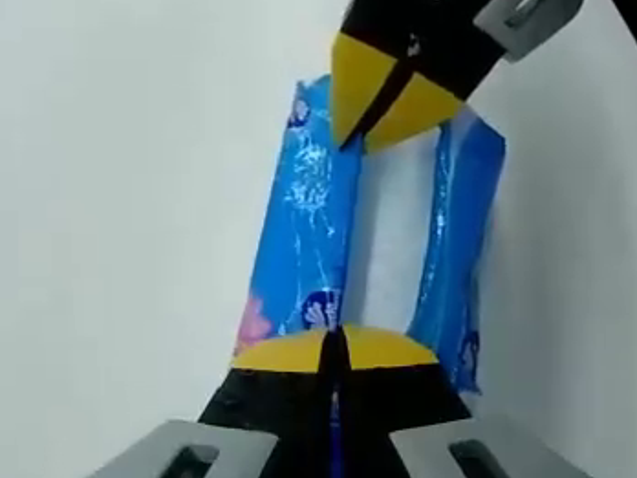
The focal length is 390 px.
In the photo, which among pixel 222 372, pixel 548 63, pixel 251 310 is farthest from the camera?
pixel 548 63

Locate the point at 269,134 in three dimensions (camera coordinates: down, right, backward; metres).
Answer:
(-0.058, -0.027, -0.211)

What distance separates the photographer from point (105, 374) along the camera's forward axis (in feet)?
0.548

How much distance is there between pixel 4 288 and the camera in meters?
0.179

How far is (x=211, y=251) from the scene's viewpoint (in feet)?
0.619

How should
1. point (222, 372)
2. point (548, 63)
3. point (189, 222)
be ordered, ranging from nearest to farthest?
point (222, 372), point (189, 222), point (548, 63)

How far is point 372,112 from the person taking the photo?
127 mm

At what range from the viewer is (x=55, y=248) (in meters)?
0.189

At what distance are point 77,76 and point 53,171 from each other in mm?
83

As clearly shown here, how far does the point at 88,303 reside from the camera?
0.588 feet

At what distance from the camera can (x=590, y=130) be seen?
0.209m

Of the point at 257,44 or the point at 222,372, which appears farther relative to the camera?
the point at 257,44

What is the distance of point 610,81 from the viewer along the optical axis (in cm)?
22.4

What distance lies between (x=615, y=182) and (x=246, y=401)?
0.247 meters

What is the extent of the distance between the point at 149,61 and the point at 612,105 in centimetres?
34.3

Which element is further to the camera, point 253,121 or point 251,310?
point 253,121

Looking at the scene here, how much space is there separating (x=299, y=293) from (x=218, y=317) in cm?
6.0

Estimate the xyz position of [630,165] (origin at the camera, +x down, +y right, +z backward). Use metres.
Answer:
(-0.037, 0.213, -0.200)

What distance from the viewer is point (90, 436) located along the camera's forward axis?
15.6 centimetres

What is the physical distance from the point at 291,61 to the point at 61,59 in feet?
0.644

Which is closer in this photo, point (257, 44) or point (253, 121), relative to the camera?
point (253, 121)

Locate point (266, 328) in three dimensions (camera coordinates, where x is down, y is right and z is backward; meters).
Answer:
(0.033, -0.019, -0.139)

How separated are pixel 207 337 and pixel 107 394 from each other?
6.4 centimetres
